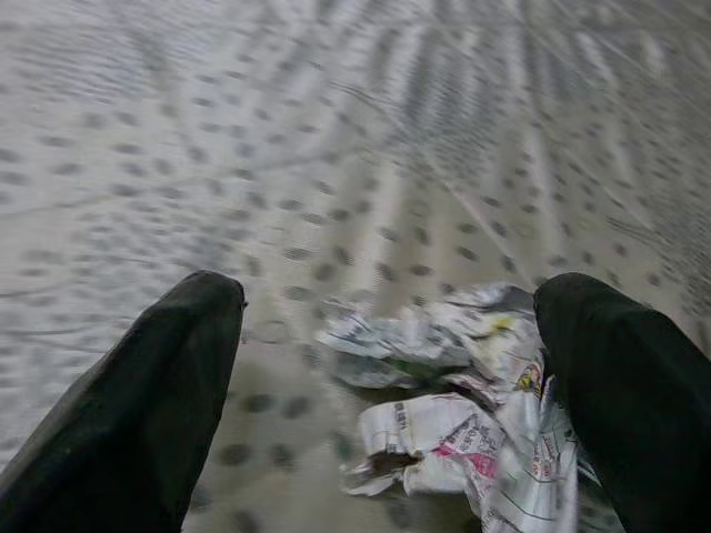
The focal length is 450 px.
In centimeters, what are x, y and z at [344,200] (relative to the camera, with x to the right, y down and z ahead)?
(-0.4, -2.5, 17.7)

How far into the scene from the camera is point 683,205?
0.837 feet

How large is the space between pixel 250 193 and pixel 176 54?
3.43 inches

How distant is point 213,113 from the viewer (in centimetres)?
18.4

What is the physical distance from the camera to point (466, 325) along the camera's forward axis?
0.12 meters

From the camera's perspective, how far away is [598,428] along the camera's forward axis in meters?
0.08

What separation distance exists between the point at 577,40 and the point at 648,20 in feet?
0.55

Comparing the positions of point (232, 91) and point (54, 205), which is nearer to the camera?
point (54, 205)

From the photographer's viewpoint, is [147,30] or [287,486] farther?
[147,30]

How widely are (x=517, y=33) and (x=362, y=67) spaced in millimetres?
162

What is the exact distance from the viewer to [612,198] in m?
0.24

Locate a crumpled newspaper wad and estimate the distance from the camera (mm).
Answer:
(467, 412), 104 mm

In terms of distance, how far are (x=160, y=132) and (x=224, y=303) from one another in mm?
109

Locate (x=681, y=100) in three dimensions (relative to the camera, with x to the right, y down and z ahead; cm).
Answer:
(25.7, -12.9, 35.3)

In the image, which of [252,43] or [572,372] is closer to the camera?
[572,372]

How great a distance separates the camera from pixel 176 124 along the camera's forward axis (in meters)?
0.17

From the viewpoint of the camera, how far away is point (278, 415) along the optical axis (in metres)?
0.12

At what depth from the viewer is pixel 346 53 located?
0.24m
